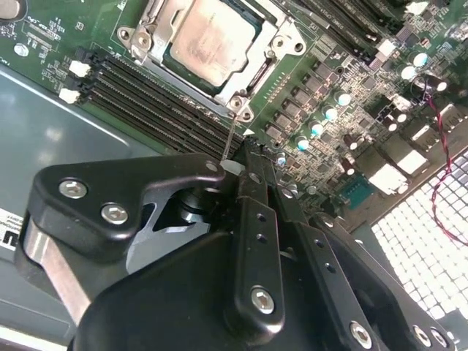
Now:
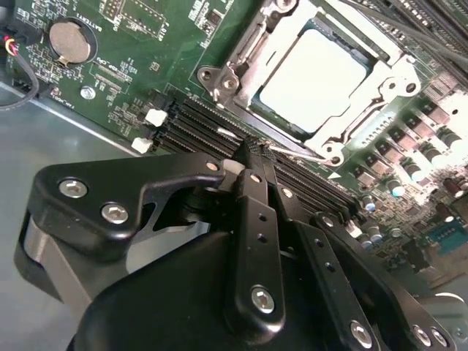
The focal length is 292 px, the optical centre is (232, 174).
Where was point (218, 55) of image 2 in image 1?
[133, 16]
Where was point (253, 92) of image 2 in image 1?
[164, 48]
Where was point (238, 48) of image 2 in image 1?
[148, 8]
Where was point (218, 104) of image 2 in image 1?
[136, 61]
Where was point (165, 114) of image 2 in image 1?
[88, 67]
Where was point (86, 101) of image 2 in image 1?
[20, 58]
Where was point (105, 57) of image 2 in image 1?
[35, 16]
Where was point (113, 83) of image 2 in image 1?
[44, 41]
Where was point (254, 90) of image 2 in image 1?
[165, 46]
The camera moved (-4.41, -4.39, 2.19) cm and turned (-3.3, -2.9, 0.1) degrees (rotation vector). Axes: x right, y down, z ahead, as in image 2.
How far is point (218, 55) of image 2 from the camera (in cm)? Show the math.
In image 1: (133, 16)
Lens distortion: small
With the camera's turn undone = (133, 16) rotated by (3.3, 2.9, -0.1) degrees = (146, -4)
Parallax in x = 146 - 218 = -72 px
Pixels from centre = 146 - 232 = -86 px
Depth = (focal length * move right - pixels from centre * move ahead) / parallax = (292 * (-4.41) - (-86) * 2.19) / (-72) = (-1287.72 - (-188.34)) / (-72) = -1099.38 / (-72) = 15.3 cm
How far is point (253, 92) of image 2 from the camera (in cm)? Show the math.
In image 1: (164, 48)
Lens distortion: small
With the camera's turn undone = (164, 48) rotated by (3.3, 2.9, -0.1) degrees = (178, 29)
Parallax in x = 178 - 253 = -75 px
Pixels from centre = 178 - 232 = -54 px
Depth = (focal length * move right - pixels from centre * move ahead) / parallax = (292 * (-4.41) - (-54) * 2.19) / (-75) = (-1287.72 - (-118.26)) / (-75) = -1169.46 / (-75) = 15.6 cm
